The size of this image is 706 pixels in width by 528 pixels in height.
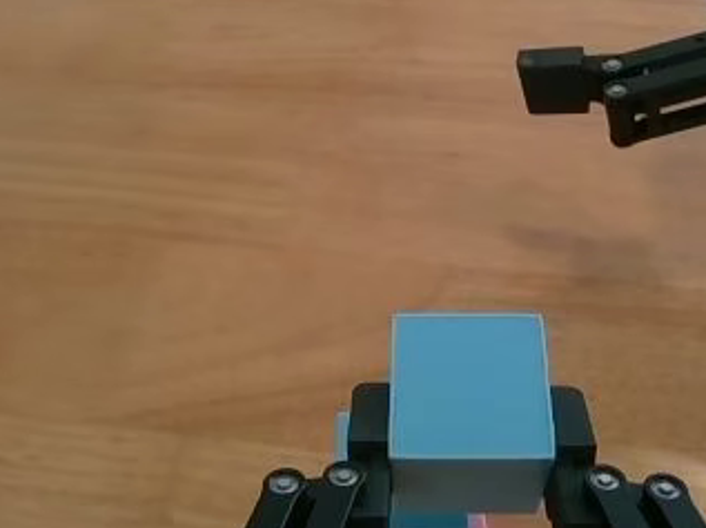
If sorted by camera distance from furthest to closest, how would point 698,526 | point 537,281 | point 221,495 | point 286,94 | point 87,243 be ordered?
1. point 286,94
2. point 87,243
3. point 537,281
4. point 221,495
5. point 698,526

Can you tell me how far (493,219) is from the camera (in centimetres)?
32.5

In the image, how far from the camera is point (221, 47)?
1.302 feet

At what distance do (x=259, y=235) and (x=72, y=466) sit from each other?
0.10 metres

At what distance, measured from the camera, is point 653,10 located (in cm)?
39.6

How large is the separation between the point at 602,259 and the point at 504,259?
3.5 centimetres

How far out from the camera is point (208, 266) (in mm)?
320

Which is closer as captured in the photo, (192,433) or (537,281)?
(192,433)

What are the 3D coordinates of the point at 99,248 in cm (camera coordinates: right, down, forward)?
(-9.3, -0.6, 32.8)

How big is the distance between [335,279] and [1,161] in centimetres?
15.1

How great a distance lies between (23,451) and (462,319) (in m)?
0.17

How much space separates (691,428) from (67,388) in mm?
198

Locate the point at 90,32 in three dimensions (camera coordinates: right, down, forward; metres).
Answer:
(-0.122, -0.109, 0.409)

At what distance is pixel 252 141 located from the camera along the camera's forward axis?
35.8cm

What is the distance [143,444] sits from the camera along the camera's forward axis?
27.8cm

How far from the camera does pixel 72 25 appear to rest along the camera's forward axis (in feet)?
1.35

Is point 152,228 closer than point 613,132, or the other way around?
point 613,132

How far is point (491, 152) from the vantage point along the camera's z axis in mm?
345

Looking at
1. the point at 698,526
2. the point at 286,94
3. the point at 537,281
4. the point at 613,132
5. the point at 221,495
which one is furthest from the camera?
the point at 286,94

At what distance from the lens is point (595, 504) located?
5.66 inches

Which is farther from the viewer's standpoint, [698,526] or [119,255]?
[119,255]

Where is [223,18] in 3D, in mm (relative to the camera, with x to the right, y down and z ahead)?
(-61, -116, 410)

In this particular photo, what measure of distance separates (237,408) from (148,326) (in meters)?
0.05
